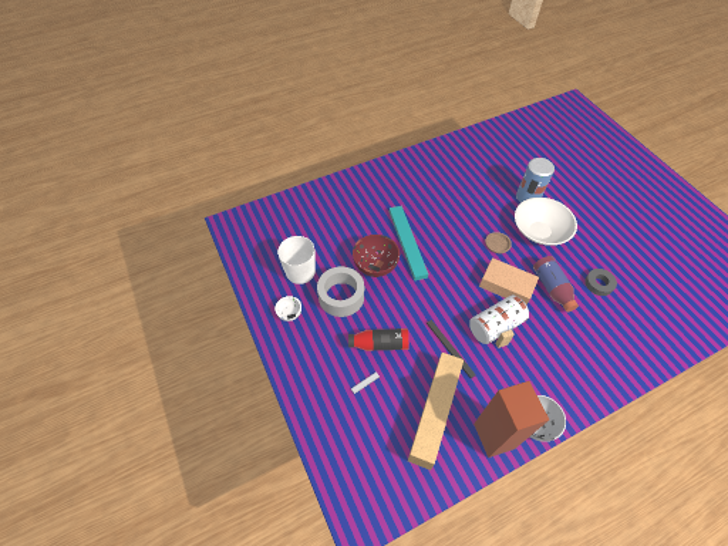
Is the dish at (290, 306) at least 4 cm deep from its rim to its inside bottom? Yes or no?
no
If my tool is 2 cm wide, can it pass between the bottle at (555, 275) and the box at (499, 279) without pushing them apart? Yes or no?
no
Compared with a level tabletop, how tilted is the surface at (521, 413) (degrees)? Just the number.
0
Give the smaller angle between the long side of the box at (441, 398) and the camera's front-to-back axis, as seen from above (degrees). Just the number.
20
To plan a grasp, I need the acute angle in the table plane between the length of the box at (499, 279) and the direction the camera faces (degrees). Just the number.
62
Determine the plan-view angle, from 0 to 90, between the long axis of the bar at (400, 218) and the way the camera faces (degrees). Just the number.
15
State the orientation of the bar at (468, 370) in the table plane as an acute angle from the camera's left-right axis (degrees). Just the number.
57
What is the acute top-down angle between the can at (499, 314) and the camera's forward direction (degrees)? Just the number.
58
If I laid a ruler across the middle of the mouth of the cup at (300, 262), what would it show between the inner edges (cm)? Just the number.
8
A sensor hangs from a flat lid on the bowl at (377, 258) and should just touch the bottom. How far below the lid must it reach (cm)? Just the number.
5
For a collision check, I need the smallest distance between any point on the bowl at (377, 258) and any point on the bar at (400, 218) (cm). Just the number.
3
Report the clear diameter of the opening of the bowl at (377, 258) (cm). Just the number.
11
